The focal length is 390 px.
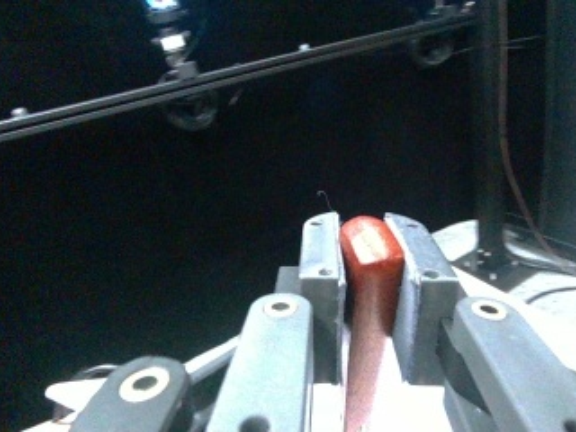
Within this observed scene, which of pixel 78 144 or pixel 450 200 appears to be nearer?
pixel 78 144

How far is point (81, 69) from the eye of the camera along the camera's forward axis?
885mm

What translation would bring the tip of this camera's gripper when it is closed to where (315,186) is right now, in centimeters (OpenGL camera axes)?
(6.9, 9.7, -107.9)

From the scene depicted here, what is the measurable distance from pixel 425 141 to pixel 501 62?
0.348 metres

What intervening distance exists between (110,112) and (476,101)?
1133 millimetres

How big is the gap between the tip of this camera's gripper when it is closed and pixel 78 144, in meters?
0.946

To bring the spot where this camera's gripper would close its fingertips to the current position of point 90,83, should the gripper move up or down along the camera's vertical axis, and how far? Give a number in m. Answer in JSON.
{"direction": "up", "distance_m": 0.299}

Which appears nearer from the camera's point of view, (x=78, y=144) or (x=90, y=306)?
(x=78, y=144)

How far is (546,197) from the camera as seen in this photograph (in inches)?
53.74

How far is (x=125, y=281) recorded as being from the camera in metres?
1.050

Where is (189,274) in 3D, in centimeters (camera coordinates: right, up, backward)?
(-26.9, -16.3, -111.6)

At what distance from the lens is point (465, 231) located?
1.569m

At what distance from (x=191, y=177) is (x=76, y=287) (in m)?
0.388

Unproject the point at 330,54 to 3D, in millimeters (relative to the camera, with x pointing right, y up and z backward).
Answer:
(110, 412, -992)

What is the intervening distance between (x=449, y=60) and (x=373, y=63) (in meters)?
0.313

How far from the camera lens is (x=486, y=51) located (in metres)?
1.212

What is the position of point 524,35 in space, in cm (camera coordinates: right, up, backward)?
(75.5, 57.8, -117.9)

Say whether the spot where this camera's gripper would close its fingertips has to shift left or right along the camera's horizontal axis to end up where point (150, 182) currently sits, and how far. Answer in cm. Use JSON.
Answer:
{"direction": "left", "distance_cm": 35.4}

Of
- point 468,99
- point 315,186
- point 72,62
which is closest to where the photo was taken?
point 72,62

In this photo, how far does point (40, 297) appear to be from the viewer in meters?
0.984

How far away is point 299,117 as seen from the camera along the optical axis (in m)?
1.095

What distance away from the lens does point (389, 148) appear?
126.2cm

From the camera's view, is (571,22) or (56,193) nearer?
(56,193)

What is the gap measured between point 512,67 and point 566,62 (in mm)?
157

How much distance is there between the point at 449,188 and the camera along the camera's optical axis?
144.4 cm

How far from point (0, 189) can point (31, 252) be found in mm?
155

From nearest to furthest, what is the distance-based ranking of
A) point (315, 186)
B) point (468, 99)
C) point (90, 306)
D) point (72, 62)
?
point (72, 62), point (90, 306), point (315, 186), point (468, 99)
